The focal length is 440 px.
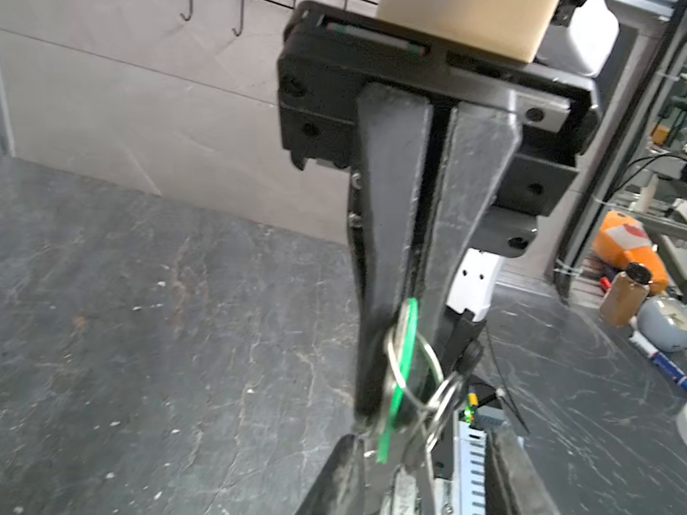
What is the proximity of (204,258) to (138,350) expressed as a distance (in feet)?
0.551

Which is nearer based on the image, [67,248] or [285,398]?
[285,398]

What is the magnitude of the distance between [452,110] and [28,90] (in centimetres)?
92.4

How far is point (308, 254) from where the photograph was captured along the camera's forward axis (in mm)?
752

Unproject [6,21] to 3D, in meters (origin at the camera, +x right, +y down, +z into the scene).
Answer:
(-0.514, -0.351, 0.770)

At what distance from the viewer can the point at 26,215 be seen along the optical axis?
72.8cm

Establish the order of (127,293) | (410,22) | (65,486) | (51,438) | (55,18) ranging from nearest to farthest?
1. (410,22)
2. (65,486)
3. (51,438)
4. (127,293)
5. (55,18)

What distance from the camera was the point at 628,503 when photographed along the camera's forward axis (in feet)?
1.606

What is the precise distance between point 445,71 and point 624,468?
0.589 meters

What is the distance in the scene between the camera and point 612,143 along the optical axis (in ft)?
2.073

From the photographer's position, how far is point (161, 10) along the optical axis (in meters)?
0.705

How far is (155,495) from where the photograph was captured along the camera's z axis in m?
0.463

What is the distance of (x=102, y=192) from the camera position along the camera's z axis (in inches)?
31.47

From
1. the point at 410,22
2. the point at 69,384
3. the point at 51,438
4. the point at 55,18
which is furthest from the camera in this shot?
the point at 55,18

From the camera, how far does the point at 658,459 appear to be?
0.535 m

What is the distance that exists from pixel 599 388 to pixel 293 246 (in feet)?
1.683

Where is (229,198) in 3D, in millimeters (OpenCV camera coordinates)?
(-198, -109, 863)

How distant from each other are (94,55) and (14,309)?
39.6cm

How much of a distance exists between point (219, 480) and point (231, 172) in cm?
50.0

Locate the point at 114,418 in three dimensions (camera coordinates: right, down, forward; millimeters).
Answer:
(-218, 145, 514)

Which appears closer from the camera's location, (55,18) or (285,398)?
(285,398)

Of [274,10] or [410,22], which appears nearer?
[410,22]

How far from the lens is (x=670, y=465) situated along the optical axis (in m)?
0.530
